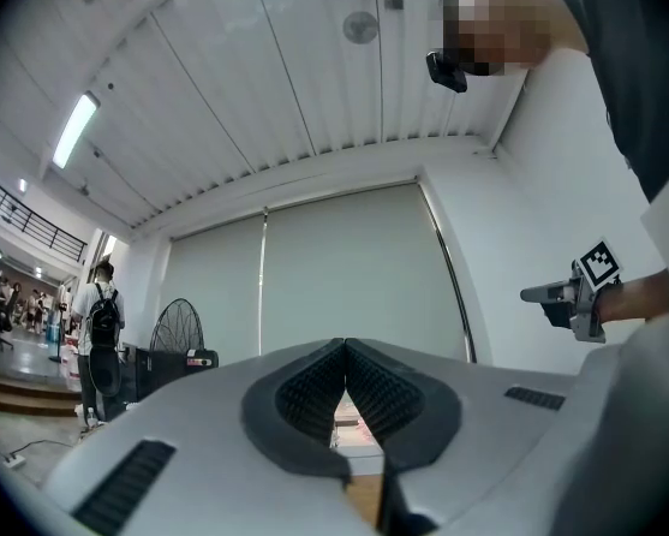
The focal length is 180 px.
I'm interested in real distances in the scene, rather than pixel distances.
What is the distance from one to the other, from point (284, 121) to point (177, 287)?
222.4 cm

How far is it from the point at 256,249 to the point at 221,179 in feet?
3.10

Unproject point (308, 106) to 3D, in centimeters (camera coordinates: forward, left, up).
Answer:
(115.4, 23.2, 132.2)

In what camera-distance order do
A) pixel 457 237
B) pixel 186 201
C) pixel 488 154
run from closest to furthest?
pixel 457 237
pixel 488 154
pixel 186 201

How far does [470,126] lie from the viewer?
1.31 metres

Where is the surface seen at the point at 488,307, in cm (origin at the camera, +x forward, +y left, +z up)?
(101.5, -105.6, -29.2)

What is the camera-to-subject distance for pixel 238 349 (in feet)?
4.90

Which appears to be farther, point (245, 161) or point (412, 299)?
point (245, 161)

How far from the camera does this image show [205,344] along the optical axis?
5.142 ft

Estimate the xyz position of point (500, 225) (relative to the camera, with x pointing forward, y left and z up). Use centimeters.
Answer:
(115.8, -138.9, 33.2)

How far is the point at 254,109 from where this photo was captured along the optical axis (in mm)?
1102

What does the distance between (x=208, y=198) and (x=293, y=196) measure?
3.565ft

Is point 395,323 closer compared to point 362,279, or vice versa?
point 395,323

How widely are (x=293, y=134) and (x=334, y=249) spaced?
114.4 cm

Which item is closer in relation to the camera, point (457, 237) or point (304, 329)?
point (457, 237)

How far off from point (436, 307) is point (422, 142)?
160.9 centimetres

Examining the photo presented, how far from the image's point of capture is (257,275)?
1.68m

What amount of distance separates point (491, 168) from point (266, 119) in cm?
225.1

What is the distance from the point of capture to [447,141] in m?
1.44

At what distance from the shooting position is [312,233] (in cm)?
170.9

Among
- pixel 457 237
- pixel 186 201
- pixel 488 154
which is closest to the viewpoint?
pixel 457 237

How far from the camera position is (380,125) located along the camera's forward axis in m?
1.37

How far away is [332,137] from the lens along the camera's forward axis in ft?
4.83
